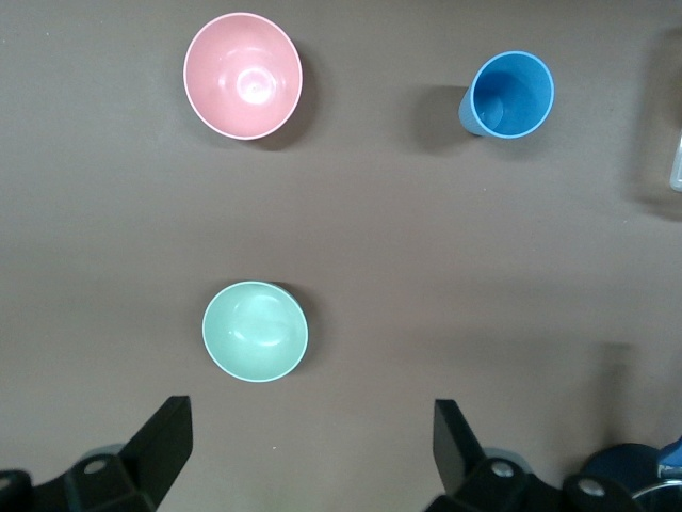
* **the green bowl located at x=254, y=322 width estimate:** 135 millimetres.
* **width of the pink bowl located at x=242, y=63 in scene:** 132 millimetres.
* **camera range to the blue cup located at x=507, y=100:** 489 millimetres.
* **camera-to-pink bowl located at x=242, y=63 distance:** 503 millimetres.
